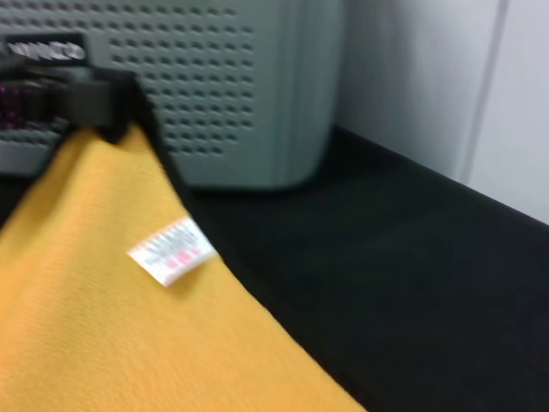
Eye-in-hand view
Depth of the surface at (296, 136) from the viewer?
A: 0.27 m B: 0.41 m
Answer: B
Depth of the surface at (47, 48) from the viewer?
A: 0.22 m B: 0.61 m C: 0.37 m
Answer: C
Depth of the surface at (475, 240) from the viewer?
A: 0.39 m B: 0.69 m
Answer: A
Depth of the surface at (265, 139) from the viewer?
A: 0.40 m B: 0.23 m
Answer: A
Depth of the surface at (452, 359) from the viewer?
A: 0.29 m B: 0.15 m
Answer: A
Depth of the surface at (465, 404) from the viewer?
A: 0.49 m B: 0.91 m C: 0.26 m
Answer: C
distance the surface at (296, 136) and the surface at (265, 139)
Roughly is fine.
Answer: 0.02 m
